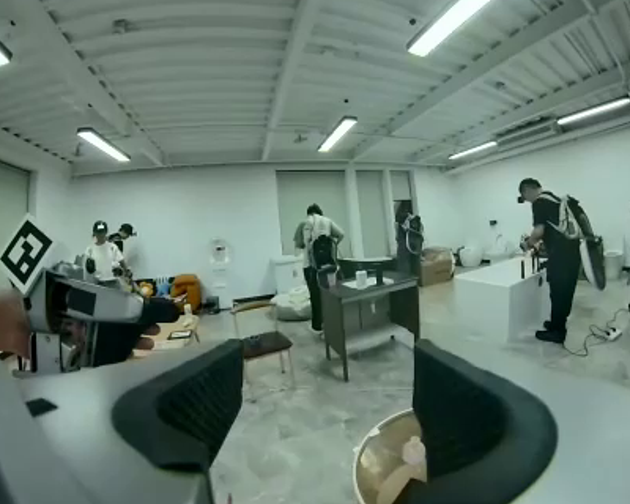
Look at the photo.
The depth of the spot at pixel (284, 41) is 162.1 cm.
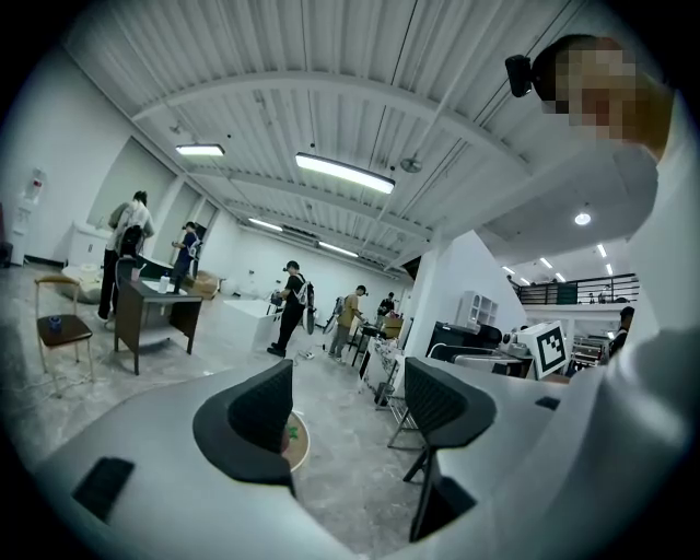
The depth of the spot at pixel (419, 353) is 212.6 cm.
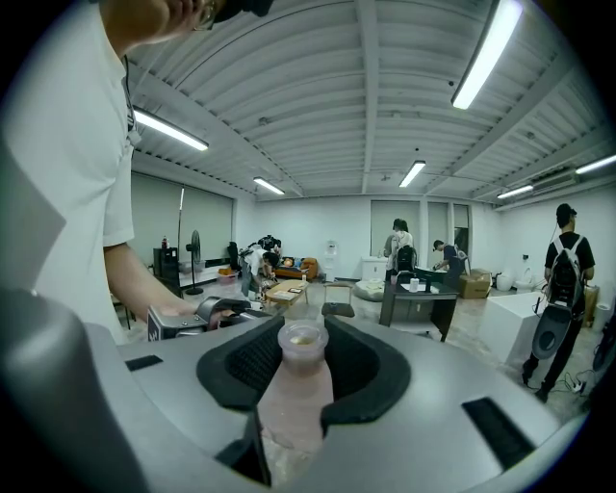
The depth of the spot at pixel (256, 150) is 234.1 cm.
